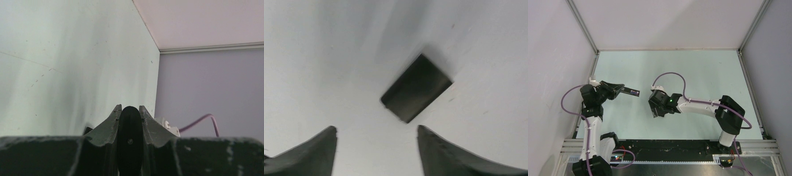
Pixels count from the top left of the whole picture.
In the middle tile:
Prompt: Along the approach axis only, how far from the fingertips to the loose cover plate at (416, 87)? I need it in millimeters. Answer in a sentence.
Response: The fingertips would draw even with the loose cover plate at (416, 87) after a forward move of 48mm.

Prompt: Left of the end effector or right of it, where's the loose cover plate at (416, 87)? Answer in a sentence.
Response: Aligning the TCP with the loose cover plate at (416, 87) requires a shift to the right.

